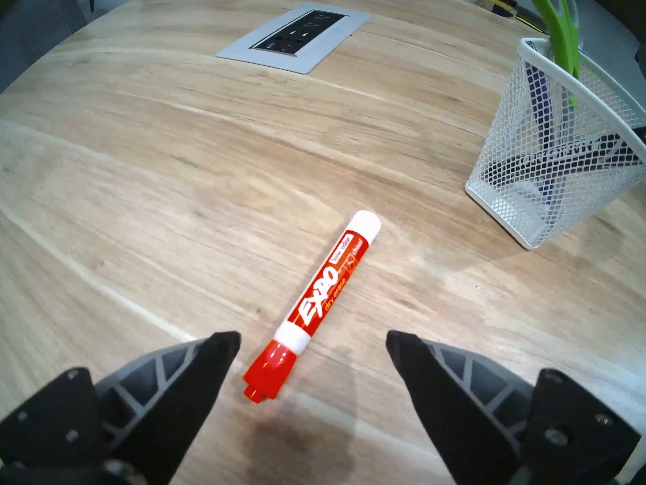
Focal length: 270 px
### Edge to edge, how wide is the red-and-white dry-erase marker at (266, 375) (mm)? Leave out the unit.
16

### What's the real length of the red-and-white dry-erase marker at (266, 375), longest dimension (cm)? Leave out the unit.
12.2

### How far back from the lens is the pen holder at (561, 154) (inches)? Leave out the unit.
4.8

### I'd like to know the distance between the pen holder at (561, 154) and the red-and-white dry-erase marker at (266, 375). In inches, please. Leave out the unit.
7.5

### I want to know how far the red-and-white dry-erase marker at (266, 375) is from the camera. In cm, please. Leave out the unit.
12.4

